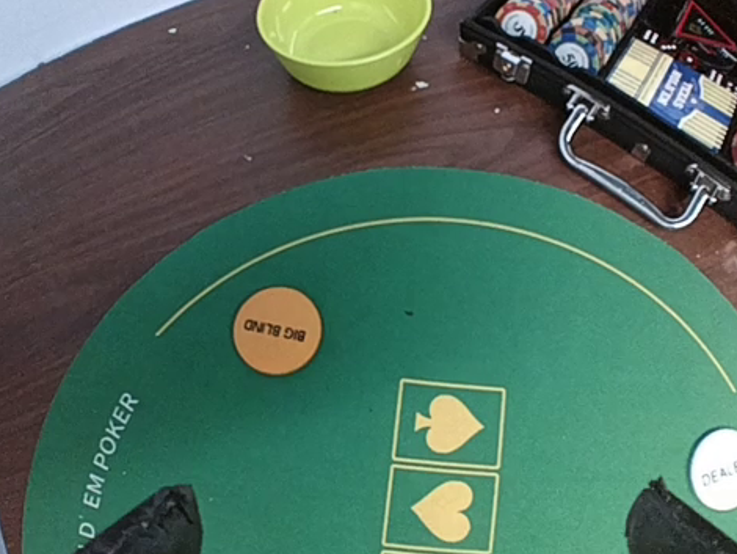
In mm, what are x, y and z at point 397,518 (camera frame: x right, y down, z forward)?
(13, 122, 248)

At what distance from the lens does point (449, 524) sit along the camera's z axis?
24.5 cm

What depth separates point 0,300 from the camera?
0.305 m

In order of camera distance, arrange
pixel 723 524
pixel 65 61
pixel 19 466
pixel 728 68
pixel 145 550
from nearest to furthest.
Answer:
pixel 145 550 < pixel 723 524 < pixel 19 466 < pixel 728 68 < pixel 65 61

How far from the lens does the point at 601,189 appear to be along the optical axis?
0.309 m

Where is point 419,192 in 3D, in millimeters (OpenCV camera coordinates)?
(30, -51, 312)

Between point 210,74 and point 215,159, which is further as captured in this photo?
point 210,74

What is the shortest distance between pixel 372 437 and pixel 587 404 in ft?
0.380

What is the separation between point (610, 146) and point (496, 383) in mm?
179

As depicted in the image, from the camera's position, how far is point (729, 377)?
258mm

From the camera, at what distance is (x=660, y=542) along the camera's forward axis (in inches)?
3.01

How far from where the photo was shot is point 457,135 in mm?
328

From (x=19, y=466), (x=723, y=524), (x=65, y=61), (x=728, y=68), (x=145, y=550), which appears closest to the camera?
(x=145, y=550)

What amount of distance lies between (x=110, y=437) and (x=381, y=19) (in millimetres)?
326

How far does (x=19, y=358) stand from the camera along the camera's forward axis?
0.952ft

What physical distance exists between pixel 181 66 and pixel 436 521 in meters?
0.355

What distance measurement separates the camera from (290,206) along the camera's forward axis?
31.4cm

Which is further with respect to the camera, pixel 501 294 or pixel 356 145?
pixel 356 145

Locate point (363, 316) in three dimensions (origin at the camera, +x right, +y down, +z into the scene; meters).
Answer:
(-0.003, 0.021, 0.287)

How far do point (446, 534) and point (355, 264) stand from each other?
6.08 inches

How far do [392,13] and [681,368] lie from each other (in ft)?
0.988

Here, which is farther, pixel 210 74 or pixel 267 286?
pixel 210 74

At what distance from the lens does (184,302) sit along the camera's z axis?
0.296 metres
